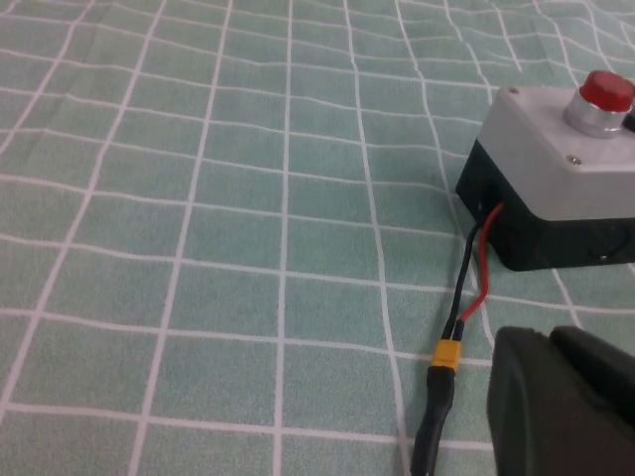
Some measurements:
**Which is at a greater distance from the camera, the spot at (85, 119) or the spot at (529, 124)? Answer in a sentence.**
The spot at (85, 119) is the farther one.

**Tell me the distance between the camera and the spot at (416, 346). Report lengths in cm. Tell me briefly.**
About 27.5 centimetres.

**Depth of the spot at (99, 154) from the viewer? Report lengths in cm. Answer in a sentence.**
It's about 35.0 centimetres away.

**Order the spot at (456, 204) and the spot at (83, 366) by distance to the camera: which is closest? Answer in a sentence.**
The spot at (83, 366) is the nearer one.

